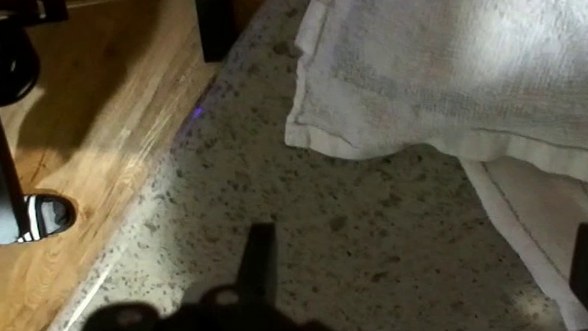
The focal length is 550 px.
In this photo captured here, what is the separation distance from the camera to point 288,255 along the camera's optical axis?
1.052 ft

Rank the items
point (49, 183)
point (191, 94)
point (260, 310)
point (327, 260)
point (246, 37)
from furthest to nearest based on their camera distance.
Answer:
point (49, 183) > point (191, 94) > point (327, 260) > point (246, 37) > point (260, 310)

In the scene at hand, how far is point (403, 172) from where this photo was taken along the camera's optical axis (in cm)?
28.2

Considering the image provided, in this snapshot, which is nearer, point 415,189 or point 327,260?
point 415,189

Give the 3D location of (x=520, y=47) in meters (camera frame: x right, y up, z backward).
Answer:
(0.099, 0.051, -0.237)

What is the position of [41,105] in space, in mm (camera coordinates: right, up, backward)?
(-635, 149, -1425)

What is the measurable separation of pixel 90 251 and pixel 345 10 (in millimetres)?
1488

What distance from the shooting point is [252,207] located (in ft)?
1.029

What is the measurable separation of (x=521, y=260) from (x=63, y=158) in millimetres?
1395

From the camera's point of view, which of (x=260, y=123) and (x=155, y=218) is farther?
(x=155, y=218)

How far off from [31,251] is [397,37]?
5.354 feet

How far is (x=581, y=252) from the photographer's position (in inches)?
5.92

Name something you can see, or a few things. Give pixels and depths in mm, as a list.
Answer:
- counter [362,224]: 300 mm

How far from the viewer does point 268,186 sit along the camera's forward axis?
1.004 feet

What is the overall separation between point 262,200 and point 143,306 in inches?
7.85

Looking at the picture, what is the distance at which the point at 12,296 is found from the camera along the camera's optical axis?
5.672 feet

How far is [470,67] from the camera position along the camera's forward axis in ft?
0.805

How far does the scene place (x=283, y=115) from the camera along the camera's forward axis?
0.946ft
